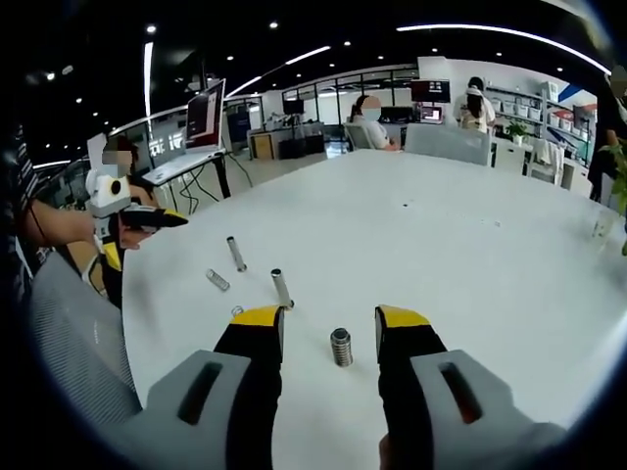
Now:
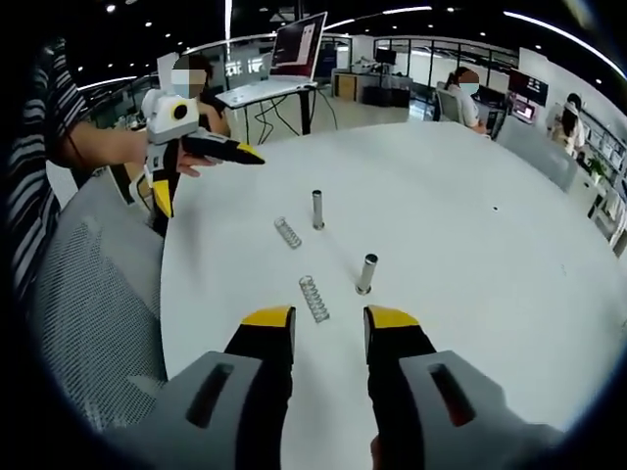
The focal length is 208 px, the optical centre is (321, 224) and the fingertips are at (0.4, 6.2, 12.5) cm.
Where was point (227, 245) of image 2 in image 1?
[172, 300]
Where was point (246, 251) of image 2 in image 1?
[187, 301]
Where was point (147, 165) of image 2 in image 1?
[97, 235]
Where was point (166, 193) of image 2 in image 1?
[115, 253]
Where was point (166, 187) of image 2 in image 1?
[114, 248]
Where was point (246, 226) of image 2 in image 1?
[184, 283]
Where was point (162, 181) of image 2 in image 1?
[110, 244]
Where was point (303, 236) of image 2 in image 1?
[230, 279]
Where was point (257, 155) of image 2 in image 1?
[181, 216]
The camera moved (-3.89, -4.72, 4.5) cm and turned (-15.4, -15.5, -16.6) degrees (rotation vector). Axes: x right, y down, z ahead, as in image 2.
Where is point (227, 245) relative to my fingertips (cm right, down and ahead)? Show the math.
Same point in image 1: (172, 300)
Lens distortion: too large to triangulate
Estimated depth ≈ 27.4 cm
Right of the camera ≈ -13.4 cm
Down from the camera ≈ 3.0 cm
From the fingertips = (right, down, depth) − fingertips = (-13.4, 3.0, 27.4) − (0.4, 6.2, 12.5) = (-13.8, -3.2, 14.9) cm
If I closed now, would that point be between the fingertips? no
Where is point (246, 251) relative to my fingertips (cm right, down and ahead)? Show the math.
Same point in image 1: (187, 301)
Lens distortion: too large to triangulate
Estimated depth ≈ 26.7 cm
Right of the camera ≈ -10.2 cm
Down from the camera ≈ 3.6 cm
From the fingertips = (right, down, depth) − fingertips = (-10.2, 3.6, 26.7) − (0.4, 6.2, 12.5) = (-10.6, -2.6, 14.2) cm
If I closed now, would that point be between the fingertips? no
